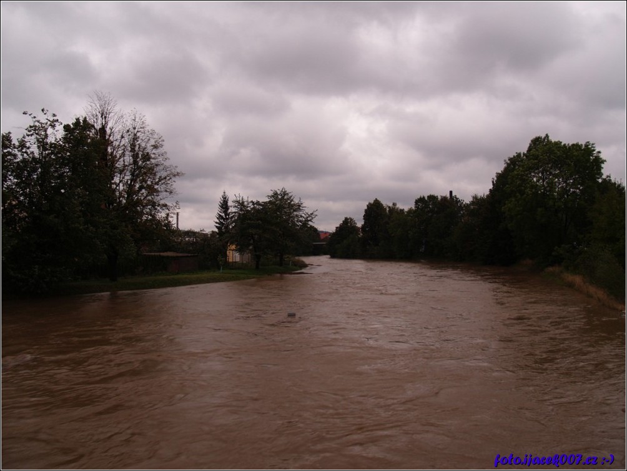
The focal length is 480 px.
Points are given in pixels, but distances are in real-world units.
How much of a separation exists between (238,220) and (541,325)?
3296 centimetres

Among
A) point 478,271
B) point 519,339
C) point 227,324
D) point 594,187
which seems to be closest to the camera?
point 519,339

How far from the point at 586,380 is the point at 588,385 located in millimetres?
318

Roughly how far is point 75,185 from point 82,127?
336 cm

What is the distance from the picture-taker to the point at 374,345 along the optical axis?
12.3 m

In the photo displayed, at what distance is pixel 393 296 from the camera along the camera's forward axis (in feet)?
78.5

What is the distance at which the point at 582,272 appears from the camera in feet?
87.1

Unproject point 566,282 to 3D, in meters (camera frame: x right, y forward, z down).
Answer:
(14.95, 28.08, 2.78)

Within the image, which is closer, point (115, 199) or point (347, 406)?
point (347, 406)

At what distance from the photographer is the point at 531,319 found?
16.1m

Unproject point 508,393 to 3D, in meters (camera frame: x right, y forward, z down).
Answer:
(3.39, 8.29, 2.75)

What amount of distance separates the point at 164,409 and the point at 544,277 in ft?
111

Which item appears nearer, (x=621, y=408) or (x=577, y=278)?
(x=621, y=408)

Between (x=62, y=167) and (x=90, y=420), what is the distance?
18275mm

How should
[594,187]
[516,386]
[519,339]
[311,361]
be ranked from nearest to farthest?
[516,386], [311,361], [519,339], [594,187]

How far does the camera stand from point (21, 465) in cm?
575

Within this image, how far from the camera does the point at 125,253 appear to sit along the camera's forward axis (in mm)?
27266

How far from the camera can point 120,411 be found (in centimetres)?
755

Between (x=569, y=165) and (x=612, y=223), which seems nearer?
(x=612, y=223)

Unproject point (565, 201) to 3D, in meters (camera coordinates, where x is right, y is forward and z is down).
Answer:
(20.15, 38.03, -2.72)

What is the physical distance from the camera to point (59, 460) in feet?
19.2

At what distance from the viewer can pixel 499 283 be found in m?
31.3

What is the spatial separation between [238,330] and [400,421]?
8.64 m
